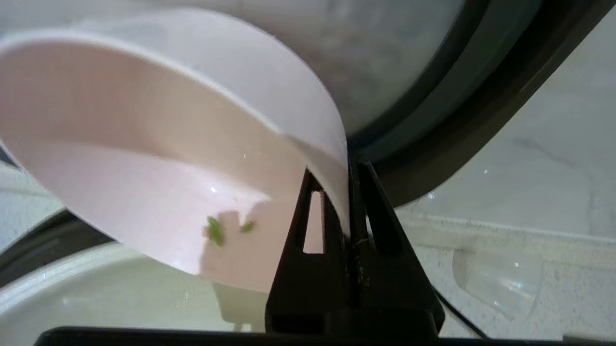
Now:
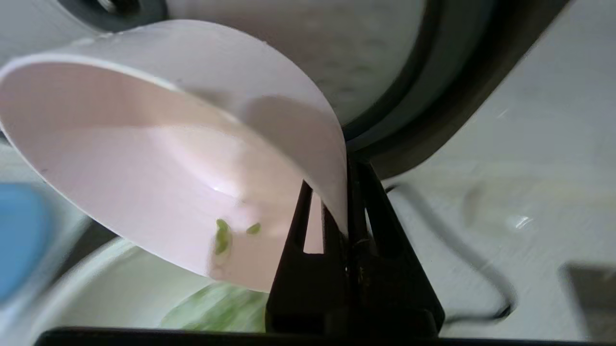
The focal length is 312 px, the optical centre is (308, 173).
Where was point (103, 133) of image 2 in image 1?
[37, 107]
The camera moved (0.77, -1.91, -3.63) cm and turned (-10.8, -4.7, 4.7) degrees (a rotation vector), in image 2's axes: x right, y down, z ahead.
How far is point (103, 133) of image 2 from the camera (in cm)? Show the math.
Match in image 1: (37, 107)
Lens distortion: small
With the camera's turn undone = (37, 107) rotated by (10.8, 4.7, -4.7) degrees = (60, 71)
Disparity in y = 71 - 133 = -62 px
Pixels from centre = 71 - 173 = -102 px
Depth = (focal length * move down - pixels from centre * move ahead) / disparity = (312 * (-1.91) - (-102) * (-3.63)) / (-62) = (-595.92 - 370.26) / (-62) = -966.18 / (-62) = 15.6 cm
